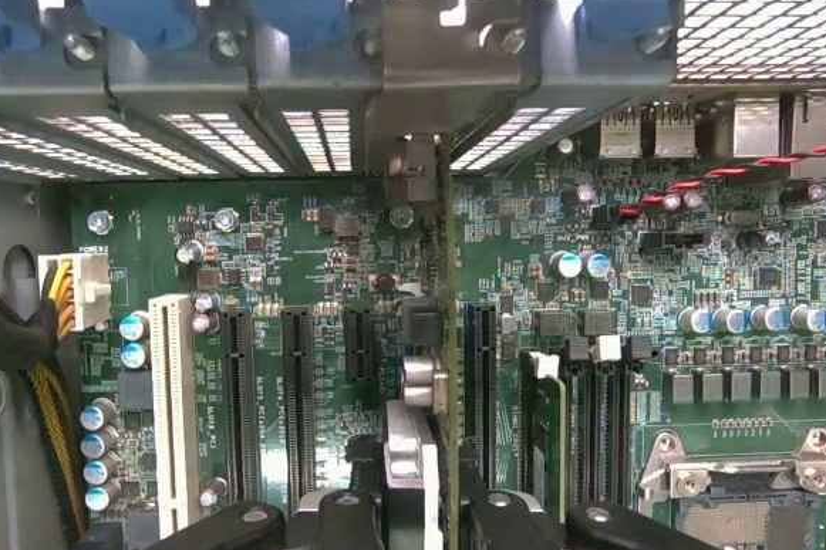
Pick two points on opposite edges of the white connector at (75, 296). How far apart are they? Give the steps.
Actual size ≈ 2.3 cm
Edge pixels: (75, 253), (75, 330)
Size in pixels = 330 − 253 = 77 px
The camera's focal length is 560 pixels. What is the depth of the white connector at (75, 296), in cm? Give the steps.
Distance = focal length × actual size / size in pixels = 560 × 2.3 / 77 = 16.7 cm
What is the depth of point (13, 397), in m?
0.165
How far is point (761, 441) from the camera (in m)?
0.198
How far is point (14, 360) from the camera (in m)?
0.131
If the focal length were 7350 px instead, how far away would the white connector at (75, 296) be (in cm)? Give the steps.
Distance = focal length × actual size / size in pixels = 7350 × 2.3 / 77 = 219.5 cm
